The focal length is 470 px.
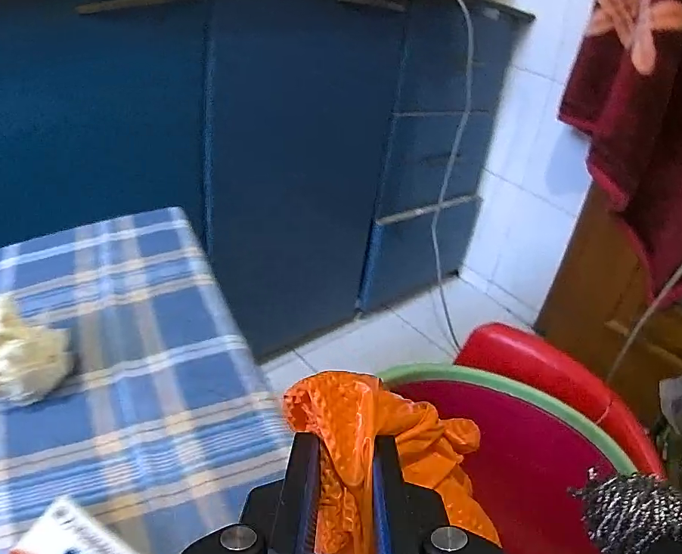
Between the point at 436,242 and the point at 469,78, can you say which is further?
the point at 436,242

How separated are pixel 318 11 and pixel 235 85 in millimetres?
176

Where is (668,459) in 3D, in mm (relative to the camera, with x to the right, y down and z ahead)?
(457, 240, 494)

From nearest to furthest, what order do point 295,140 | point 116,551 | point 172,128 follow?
point 116,551, point 172,128, point 295,140

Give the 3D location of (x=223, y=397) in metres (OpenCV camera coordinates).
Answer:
(-0.063, 0.063, 0.236)

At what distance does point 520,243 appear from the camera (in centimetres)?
118.3

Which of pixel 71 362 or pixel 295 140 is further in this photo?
pixel 295 140

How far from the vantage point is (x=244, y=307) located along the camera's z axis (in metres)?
0.861

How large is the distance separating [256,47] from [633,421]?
2.110 ft

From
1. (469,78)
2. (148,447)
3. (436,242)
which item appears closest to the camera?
(148,447)

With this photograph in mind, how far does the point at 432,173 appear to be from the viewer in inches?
40.70

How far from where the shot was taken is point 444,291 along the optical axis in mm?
1293

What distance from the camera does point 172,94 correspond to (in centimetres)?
55.9

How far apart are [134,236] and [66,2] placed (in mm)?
324

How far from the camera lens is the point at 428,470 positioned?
11.6 centimetres

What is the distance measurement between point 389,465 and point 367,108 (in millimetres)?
786

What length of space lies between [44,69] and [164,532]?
514 mm

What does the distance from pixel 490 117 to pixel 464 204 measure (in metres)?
0.239

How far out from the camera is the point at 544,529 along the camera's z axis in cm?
36.2

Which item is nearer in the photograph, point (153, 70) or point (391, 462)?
point (391, 462)

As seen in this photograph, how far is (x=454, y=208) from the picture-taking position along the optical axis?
3.806 ft

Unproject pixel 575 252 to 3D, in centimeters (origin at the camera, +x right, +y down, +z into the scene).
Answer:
(54.3, -6.8, 98.9)

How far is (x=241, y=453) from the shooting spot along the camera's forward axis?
20.9cm
